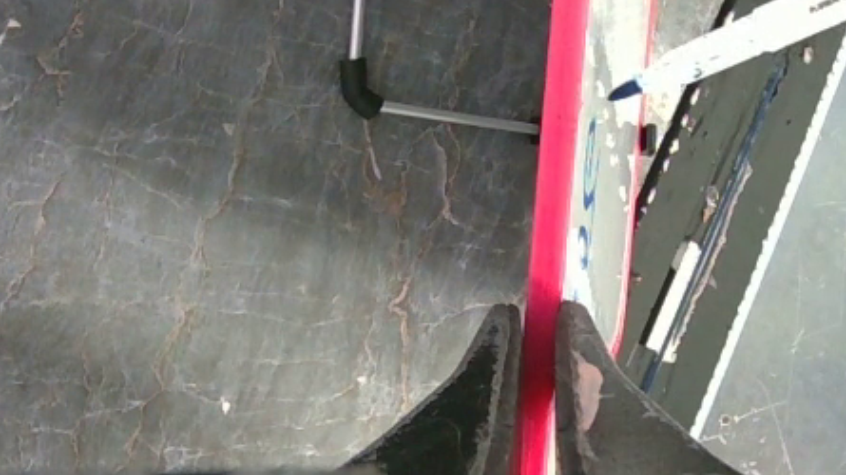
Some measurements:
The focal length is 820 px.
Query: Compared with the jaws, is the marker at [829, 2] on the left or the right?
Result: right
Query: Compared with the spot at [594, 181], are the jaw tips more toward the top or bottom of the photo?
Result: bottom
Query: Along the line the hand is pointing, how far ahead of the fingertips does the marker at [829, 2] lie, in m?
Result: 0.063m
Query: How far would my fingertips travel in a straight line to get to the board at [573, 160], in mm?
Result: 30mm
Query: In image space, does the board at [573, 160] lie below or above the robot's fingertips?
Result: above
